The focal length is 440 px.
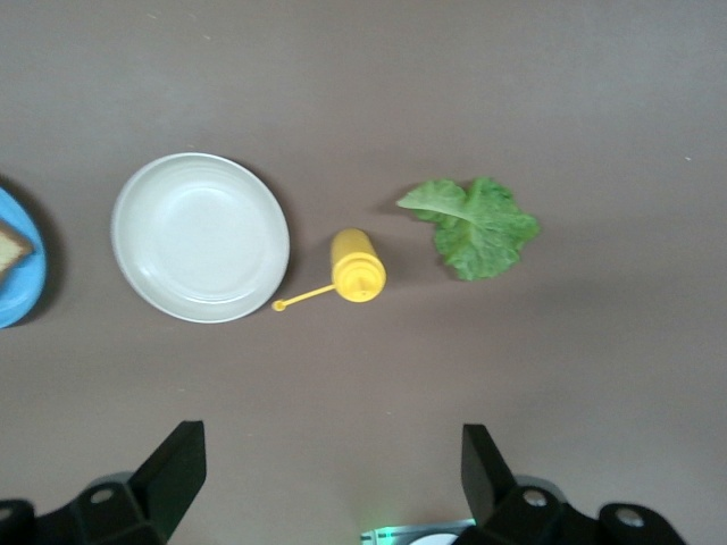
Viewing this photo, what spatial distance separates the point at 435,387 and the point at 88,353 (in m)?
0.457

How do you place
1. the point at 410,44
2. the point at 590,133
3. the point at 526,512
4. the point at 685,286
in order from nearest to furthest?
the point at 526,512, the point at 410,44, the point at 590,133, the point at 685,286

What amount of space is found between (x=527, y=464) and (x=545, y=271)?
0.955 feet

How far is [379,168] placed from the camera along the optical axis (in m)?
0.511

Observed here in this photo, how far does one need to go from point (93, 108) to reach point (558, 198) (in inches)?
21.38

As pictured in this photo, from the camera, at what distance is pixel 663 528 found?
0.093 meters

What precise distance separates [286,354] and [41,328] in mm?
311

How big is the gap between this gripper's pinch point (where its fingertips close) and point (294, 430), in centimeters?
47.5

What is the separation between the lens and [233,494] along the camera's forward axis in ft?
2.067

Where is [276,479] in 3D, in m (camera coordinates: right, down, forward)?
(-0.128, 0.294, 0.625)

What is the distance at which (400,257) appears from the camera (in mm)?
542

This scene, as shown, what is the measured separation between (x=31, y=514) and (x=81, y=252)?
0.501 m

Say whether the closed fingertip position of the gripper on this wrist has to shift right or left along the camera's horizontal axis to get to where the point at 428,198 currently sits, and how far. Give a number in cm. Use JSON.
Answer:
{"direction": "right", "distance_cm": 8.0}

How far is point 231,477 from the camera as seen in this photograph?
2.041 ft

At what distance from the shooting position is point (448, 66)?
483 millimetres

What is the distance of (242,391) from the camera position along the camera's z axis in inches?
23.02

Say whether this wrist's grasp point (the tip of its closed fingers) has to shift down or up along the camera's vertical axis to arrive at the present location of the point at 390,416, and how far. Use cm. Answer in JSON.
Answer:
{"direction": "down", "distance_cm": 13.5}

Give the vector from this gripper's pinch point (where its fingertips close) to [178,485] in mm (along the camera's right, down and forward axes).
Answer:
(-45, 3, -35)

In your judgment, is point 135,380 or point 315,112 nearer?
point 315,112

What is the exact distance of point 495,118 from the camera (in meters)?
0.500

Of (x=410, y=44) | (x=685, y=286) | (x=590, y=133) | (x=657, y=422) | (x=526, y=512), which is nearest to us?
(x=526, y=512)

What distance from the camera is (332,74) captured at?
48.1cm

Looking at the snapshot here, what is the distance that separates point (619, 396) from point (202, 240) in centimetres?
59.3

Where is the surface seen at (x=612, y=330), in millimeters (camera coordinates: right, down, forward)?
(327, 75, 579)

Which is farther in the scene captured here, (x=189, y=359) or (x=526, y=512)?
(x=189, y=359)

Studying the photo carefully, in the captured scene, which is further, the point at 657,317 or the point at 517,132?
the point at 657,317

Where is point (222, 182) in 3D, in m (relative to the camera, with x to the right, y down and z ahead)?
(-0.164, -0.105, 0.500)
